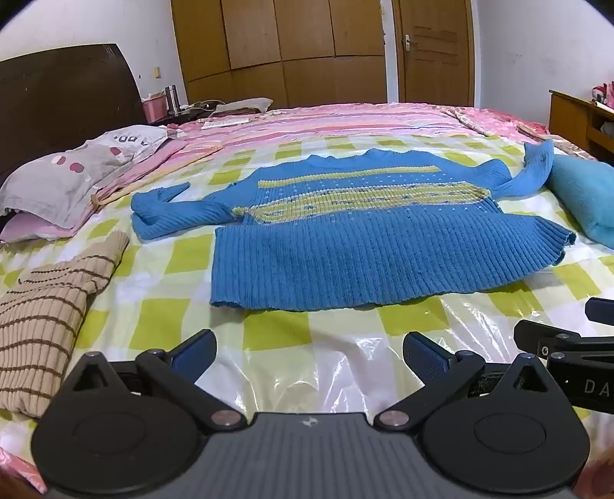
The camera is separated from the small blue knit sweater at (365, 246) by 25.5 cm.
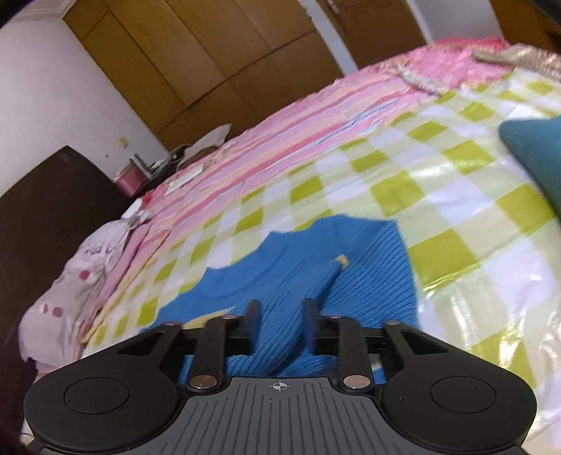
The camera is separated from the ribbed blue sweater at (305, 266) by 27.9 cm.
